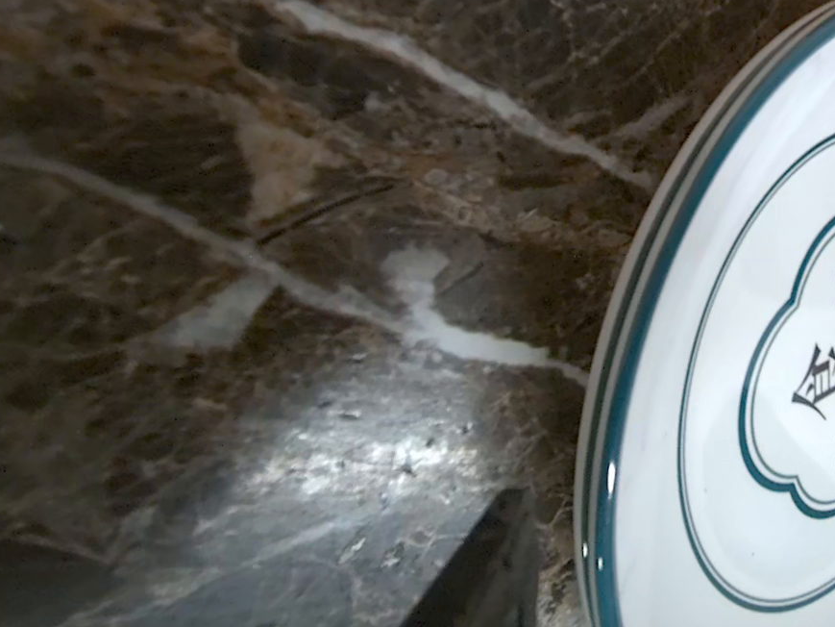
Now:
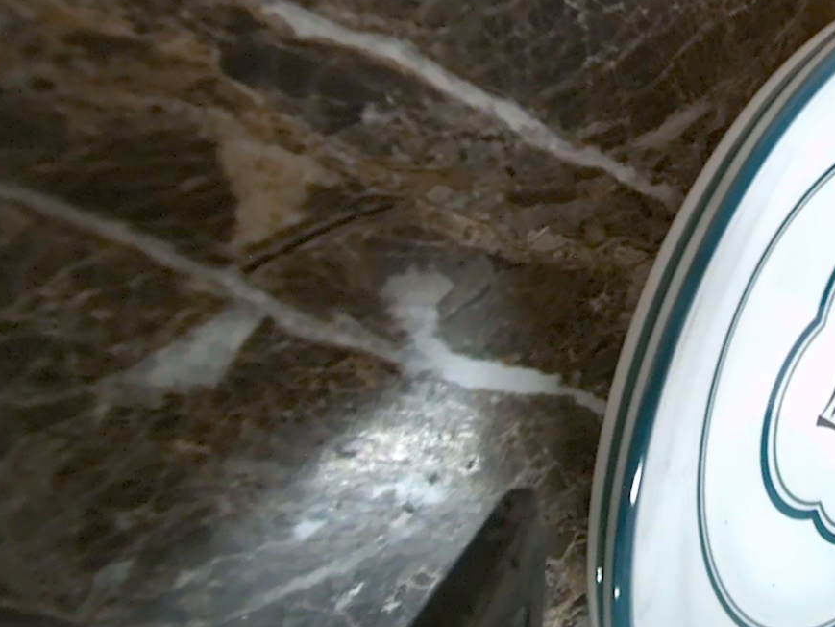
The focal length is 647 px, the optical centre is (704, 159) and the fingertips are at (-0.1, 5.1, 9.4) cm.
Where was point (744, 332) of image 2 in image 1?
[719, 311]
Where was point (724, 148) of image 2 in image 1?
[694, 138]
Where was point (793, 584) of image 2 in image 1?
[772, 553]
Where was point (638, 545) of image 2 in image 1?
[620, 513]
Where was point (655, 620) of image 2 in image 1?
[639, 581]
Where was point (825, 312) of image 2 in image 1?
[799, 293]
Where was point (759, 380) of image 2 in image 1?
[735, 357]
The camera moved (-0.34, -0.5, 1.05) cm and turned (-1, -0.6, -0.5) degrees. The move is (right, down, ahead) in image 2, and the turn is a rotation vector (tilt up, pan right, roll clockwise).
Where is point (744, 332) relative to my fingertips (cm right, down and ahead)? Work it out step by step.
Match in image 1: (719, 311)
Lens distortion: small
Corrected for the turn = (719, 311) rotated by (1, 0.6, 0.5) degrees = (724, 299)
Parallax in y = 299 - 332 = -33 px
Pixels from centre = 299 - 159 = 140 px
Depth = (focal length * move down - pixels from centre * move ahead) / parallax = (647 * (-0.5) - 140 * 1.05) / (-33) = (-323.5 - 147) / (-33) = -470.5 / (-33) = 14.3 cm
Right of the camera ~ 0.9 cm
Down from the camera ~ 3.6 cm
From the fingertips = (right, down, depth) - fingertips = (0.9, 3.6, 14.3) - (-0.1, 5.1, 9.4) = (1.0, -1.5, 4.9) cm
Would closing now pinch that exact spot? no
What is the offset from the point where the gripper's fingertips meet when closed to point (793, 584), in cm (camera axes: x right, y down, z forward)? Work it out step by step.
Match in image 1: (772, 553)
Lens distortion: small
Corrected for the turn = (772, 553) rotated by (1, 0.6, 0.5) degrees = (775, 539)
Parallax in y = 539 - 584 = -45 px
Pixels from centre = 539 - 159 = 380 px
Depth = (focal length * move down - pixels from centre * move ahead) / parallax = (647 * (-0.5) - 380 * 1.05) / (-45) = (-323.5 - 399) / (-45) = -722.5 / (-45) = 16.1 cm
Right of the camera ~ 2.2 cm
Down from the camera ~ 9.9 cm
From the fingertips = (right, down, depth) - fingertips = (2.2, 9.9, 16.1) - (-0.1, 5.1, 9.4) = (2.3, 4.8, 6.7) cm
Would closing now pinch that exact spot? no
